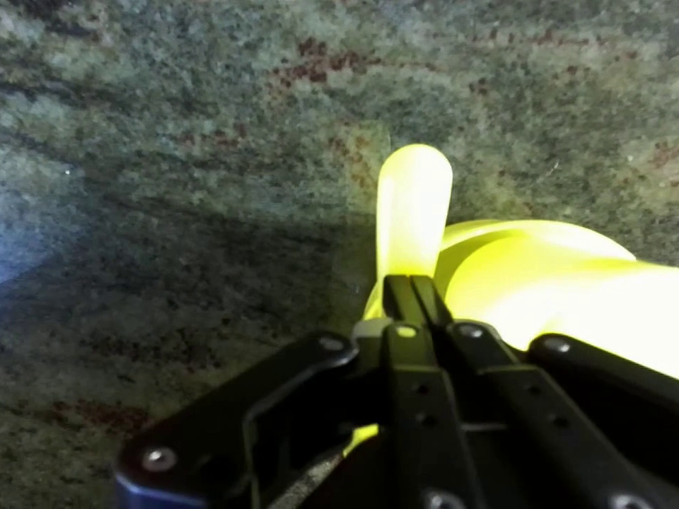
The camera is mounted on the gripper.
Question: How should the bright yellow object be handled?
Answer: Hold it gently but securely, and move it slowly so that it does not slip.

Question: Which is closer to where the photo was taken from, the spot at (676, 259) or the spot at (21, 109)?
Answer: the spot at (21, 109)

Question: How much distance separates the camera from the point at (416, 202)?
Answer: 164 mm

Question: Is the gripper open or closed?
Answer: Closed

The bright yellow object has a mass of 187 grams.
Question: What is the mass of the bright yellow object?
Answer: 187 grams

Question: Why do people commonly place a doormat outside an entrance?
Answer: A doormat allows people to wipe dirt and moisture from their shoes before entering.

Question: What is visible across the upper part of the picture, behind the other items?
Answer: A mottled, stone-like surface

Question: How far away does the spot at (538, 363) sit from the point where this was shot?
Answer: 120 mm

